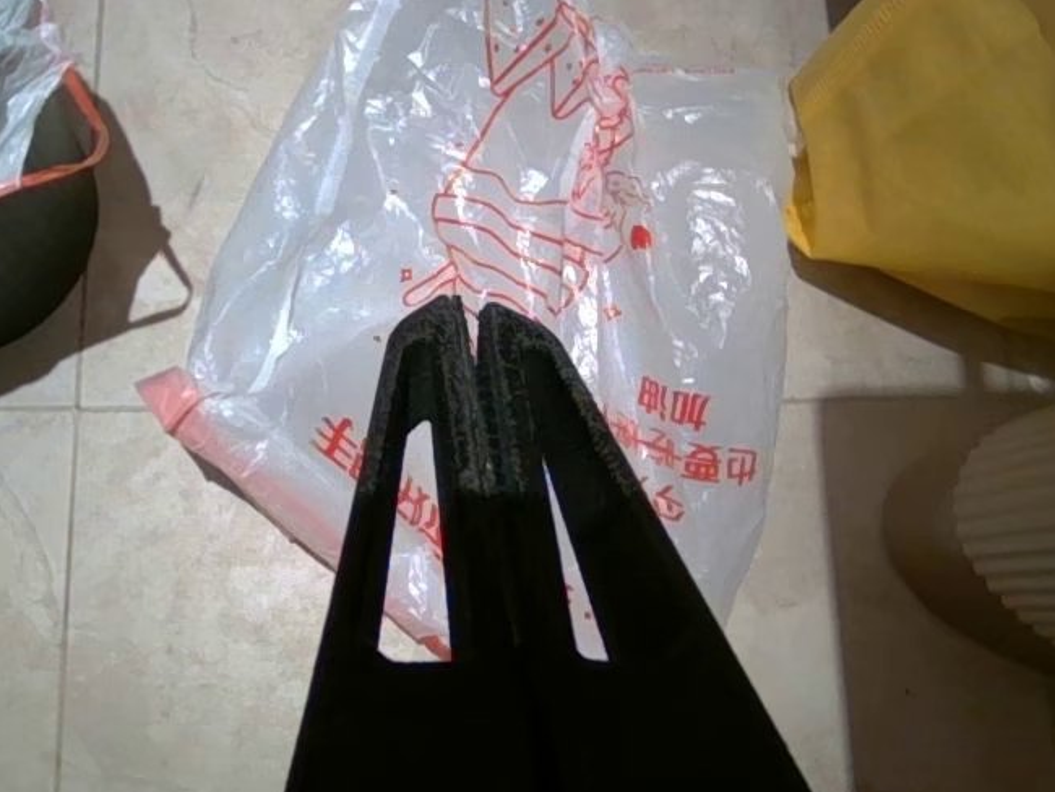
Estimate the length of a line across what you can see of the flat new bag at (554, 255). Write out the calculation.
True size ≈ 32.8 cm
Endpoints: (291, 111), (783, 380)
Size in the image = √((783 - 291)² + (380 - 111)²) = 561 px
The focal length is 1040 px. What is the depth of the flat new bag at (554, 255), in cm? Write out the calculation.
Depth = focal length · true size / size in the image = 1040 · 32.8 / 561 = 60.8 cm
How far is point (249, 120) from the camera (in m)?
0.714
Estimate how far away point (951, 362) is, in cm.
68.0
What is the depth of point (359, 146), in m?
0.623
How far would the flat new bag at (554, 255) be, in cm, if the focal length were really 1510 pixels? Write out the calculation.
Depth = focal length · true size / size in the image = 1510 · 32.8 / 561 = 88.3 cm
